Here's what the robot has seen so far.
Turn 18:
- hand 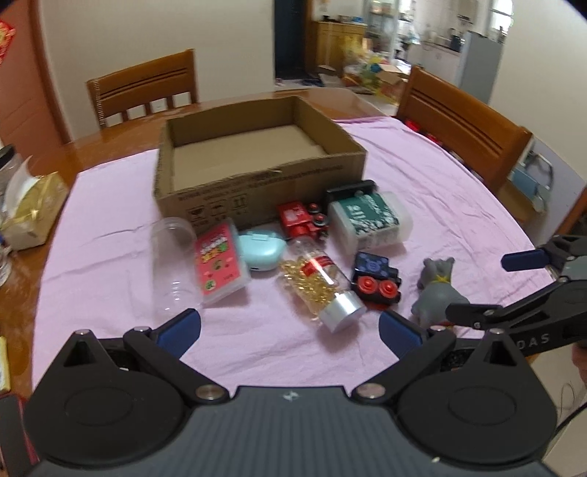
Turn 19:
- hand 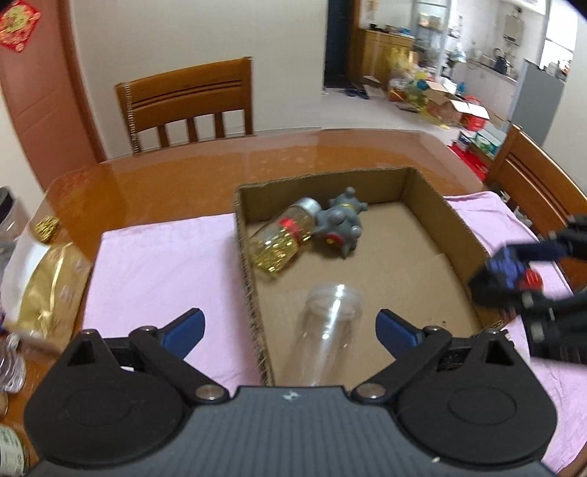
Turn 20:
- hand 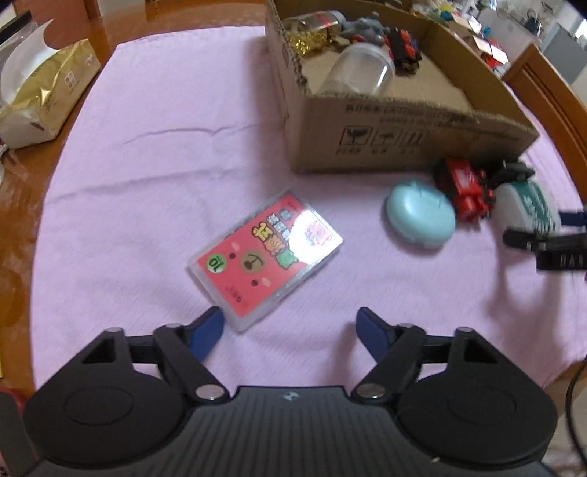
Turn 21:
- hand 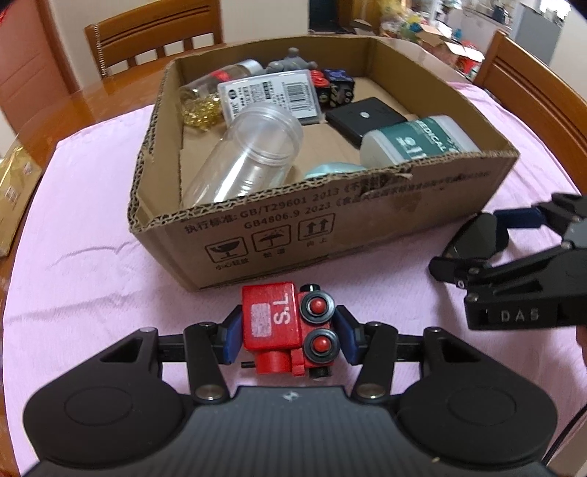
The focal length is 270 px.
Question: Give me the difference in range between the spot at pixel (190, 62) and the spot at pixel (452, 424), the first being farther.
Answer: 19.6 cm.

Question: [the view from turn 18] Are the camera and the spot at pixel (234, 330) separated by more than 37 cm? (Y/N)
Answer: N.

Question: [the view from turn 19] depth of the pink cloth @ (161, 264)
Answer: 31.9 cm.

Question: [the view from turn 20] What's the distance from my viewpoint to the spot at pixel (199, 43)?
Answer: 26.2 cm.

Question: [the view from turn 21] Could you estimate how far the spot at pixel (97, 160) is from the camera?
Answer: 24.8 cm.

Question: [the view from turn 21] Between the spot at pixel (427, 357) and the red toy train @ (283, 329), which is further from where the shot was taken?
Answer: The red toy train @ (283, 329).

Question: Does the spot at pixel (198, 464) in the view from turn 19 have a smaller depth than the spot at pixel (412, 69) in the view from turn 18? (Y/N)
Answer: Y.

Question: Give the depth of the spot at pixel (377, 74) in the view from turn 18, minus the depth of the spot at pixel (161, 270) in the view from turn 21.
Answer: 257.4 cm.

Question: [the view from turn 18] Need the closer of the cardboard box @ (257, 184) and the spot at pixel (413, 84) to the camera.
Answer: The cardboard box @ (257, 184).

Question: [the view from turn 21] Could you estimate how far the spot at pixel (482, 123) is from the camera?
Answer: 16.4 cm.

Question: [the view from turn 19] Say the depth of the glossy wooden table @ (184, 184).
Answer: 43.0 cm.

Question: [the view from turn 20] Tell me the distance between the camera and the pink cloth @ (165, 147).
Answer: 19.8 cm.

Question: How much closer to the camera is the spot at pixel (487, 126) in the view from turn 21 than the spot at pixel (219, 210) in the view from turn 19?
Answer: 22.8 cm.

